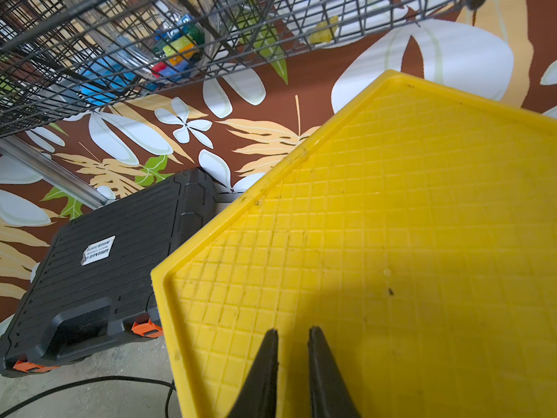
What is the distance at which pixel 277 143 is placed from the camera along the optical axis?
1.262ft

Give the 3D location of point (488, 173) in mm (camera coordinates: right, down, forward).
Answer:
(107, -17, 113)

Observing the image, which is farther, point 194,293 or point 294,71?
point 294,71

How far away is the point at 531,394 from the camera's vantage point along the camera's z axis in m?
0.072

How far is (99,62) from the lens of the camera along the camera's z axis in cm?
16.1

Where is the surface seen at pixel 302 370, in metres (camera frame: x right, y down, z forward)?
(0.010, 0.061, 0.095)

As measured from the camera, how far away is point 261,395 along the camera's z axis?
63 mm

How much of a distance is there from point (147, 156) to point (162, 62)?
0.414 metres

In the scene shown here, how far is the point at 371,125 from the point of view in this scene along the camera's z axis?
0.512ft

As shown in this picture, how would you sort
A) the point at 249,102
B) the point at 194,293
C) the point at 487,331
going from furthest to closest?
the point at 249,102 > the point at 194,293 > the point at 487,331

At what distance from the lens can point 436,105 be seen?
0.145 metres

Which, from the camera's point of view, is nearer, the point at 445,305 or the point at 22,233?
the point at 445,305

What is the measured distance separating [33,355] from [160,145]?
36.0 centimetres

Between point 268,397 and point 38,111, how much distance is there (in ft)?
0.952

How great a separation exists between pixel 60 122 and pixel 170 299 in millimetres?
551

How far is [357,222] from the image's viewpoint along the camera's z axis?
0.406ft

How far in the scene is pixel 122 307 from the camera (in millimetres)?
350

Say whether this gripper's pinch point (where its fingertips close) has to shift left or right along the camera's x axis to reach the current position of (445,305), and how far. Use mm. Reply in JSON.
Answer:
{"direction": "right", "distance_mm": 62}

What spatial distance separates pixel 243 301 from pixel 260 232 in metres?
0.038

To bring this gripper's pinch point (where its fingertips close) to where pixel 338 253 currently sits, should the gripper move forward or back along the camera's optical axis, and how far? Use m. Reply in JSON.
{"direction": "forward", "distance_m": 0.023}

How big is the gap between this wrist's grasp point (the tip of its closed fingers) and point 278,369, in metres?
0.013

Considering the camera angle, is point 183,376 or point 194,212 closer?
point 183,376

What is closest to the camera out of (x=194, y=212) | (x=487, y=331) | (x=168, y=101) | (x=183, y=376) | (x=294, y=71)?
(x=487, y=331)

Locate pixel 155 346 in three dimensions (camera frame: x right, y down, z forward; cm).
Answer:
(-19.5, 20.4, 38.6)

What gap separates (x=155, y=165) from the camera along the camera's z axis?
53.2 cm

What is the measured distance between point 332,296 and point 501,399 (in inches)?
2.47

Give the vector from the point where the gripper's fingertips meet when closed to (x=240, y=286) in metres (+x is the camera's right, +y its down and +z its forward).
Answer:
(-0.026, -0.012, 0.032)
